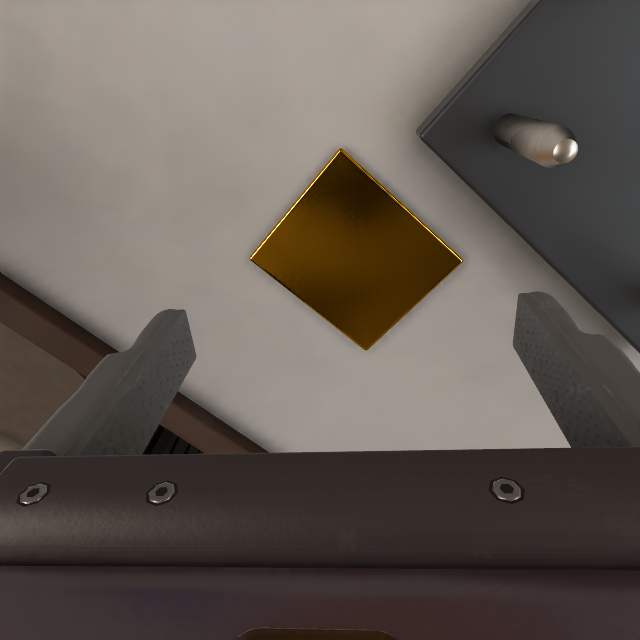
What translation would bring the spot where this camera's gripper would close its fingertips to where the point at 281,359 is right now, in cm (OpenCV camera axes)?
(-3.1, 2.0, 10.2)

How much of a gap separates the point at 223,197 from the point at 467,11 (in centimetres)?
12.7

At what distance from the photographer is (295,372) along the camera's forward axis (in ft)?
0.884

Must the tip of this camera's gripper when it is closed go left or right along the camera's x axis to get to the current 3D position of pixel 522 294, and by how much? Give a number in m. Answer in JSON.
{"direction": "right", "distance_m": 0.055}

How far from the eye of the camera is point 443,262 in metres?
0.230

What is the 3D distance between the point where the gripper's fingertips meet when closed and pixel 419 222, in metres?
0.084

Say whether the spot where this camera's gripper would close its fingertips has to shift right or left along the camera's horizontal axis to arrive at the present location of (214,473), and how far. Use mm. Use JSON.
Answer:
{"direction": "left", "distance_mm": 26}

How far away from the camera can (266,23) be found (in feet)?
0.630

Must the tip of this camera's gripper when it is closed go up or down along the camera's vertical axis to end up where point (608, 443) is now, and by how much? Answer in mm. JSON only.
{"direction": "down", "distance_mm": 23}

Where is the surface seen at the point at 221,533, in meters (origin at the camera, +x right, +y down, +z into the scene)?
(-0.013, 0.029, 0.064)

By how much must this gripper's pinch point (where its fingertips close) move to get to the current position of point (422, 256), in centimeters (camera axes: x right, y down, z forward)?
(4.0, -3.3, 6.6)

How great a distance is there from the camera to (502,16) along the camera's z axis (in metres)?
0.185

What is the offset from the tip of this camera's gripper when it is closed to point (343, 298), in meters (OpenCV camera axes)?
(0.002, -0.013, 0.079)

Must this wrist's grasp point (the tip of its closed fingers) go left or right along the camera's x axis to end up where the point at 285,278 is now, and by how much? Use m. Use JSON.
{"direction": "left", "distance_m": 0.027}

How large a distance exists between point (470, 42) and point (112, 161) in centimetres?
16.4

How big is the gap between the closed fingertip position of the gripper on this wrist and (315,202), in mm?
82

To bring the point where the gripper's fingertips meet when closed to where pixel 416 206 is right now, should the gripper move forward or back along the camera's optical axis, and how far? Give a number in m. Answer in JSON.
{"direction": "forward", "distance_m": 0.058}

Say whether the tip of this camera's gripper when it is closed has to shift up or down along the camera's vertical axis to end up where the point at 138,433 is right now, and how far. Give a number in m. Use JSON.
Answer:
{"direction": "down", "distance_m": 0.028}

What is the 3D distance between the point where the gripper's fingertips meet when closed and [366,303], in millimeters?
81

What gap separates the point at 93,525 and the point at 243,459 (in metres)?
0.023
